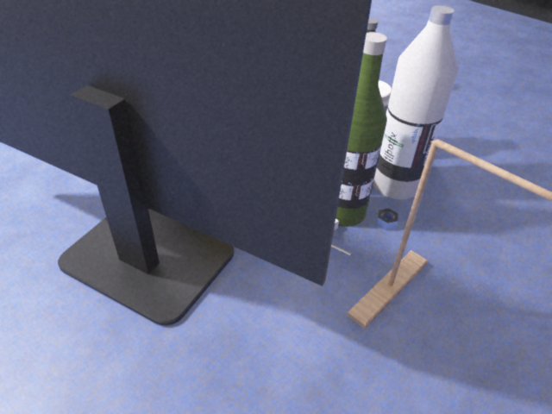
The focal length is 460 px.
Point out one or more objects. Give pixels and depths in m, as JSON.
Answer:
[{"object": "monitor", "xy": [187, 132], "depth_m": 0.483}, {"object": "bottle", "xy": [417, 106], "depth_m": 0.695}, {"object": "nut", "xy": [387, 216], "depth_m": 0.775}]

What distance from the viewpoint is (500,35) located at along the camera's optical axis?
4.499 ft

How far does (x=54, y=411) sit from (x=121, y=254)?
0.218 metres

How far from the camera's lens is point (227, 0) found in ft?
1.204

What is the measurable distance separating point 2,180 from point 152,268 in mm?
367

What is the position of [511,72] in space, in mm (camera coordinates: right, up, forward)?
(608, 348, 1198)

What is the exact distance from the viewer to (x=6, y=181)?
81.9 centimetres

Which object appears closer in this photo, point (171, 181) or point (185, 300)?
point (171, 181)

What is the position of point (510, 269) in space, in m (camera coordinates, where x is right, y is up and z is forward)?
(0.356, -0.095, 0.706)

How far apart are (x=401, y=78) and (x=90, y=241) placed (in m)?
0.528

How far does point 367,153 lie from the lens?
66.4 cm

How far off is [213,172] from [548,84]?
102.7 centimetres

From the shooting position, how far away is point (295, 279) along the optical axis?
2.231ft

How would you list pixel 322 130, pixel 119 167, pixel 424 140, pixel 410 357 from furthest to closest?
pixel 424 140, pixel 410 357, pixel 119 167, pixel 322 130

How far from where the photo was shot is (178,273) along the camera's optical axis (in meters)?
0.667

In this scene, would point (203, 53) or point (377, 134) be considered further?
point (377, 134)

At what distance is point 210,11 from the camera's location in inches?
15.00

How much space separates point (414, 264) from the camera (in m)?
0.692
